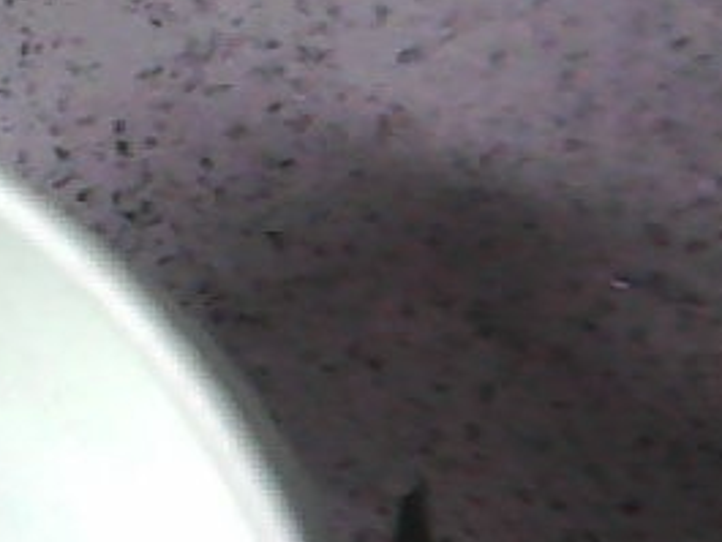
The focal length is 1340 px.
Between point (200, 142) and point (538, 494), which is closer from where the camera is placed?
point (538, 494)

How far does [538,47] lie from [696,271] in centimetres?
4.5

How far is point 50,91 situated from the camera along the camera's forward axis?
23.6 cm

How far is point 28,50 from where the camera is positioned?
238 mm

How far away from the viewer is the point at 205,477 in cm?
12.6

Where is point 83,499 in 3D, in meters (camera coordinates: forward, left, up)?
(0.136, 0.028, -0.023)

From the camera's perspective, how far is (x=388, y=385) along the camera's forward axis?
0.22 m

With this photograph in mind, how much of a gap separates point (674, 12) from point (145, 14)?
9.0 cm

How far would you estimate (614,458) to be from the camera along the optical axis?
20.7 cm

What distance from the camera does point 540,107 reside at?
0.719ft

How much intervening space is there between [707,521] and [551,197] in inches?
2.19

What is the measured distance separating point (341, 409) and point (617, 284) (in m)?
0.05

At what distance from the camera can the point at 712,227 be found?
0.691 feet

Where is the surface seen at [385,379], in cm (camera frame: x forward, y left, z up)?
(21.6, -0.4, -1.8)

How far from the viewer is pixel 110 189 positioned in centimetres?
23.1

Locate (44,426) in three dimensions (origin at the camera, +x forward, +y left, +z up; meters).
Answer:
(0.135, 0.032, -0.016)

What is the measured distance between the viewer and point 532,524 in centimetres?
20.8

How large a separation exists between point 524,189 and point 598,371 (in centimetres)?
3.2

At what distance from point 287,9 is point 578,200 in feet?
0.20

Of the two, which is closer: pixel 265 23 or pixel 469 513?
pixel 469 513
